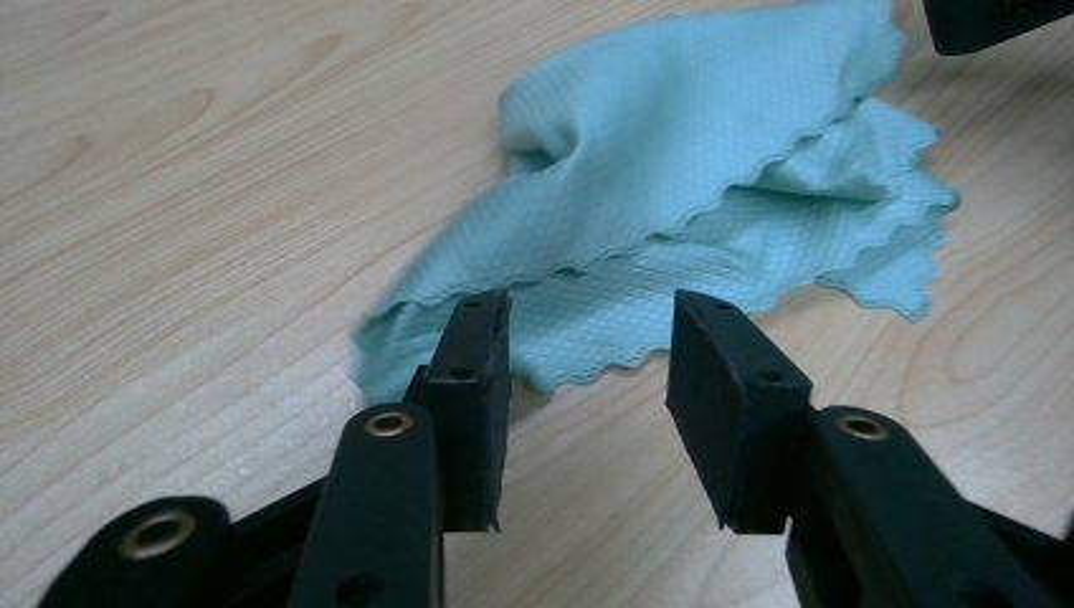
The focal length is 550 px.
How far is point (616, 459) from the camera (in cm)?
14.1
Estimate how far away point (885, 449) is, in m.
0.065
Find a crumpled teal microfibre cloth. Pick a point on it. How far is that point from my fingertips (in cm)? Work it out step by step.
Where the fingertips would meet: pixel (587, 335), depth: about 11.2 cm
Crumpled teal microfibre cloth: pixel (707, 201), depth: about 15.5 cm
Forward = object depth - fingertip depth = 15.5 - 11.2 = 4.3 cm
Right of the fingertips: about 3.8 cm
Down from the fingertips: about -3.5 cm
Total distance = sqrt(forward^2 + right^2 + down^2) = sqrt(4.3^2 + 3.8^2 + (-3.5)^2) = 6.7 cm
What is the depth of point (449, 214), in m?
0.174
